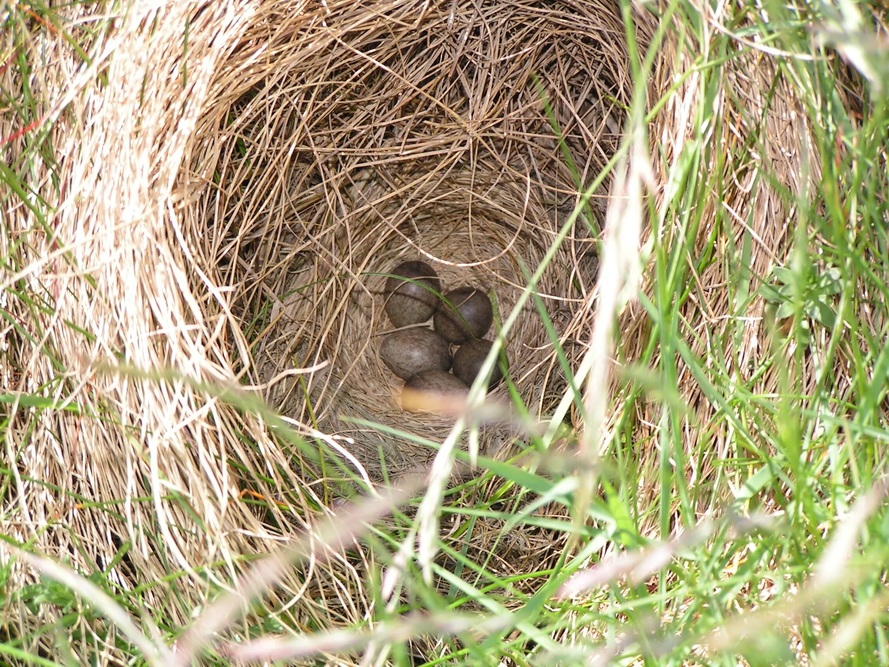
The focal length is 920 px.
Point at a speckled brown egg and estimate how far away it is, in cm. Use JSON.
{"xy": [414, 352], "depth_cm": 25.4}
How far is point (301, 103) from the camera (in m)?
0.205
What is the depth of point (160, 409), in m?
0.164
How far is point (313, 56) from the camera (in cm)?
20.0
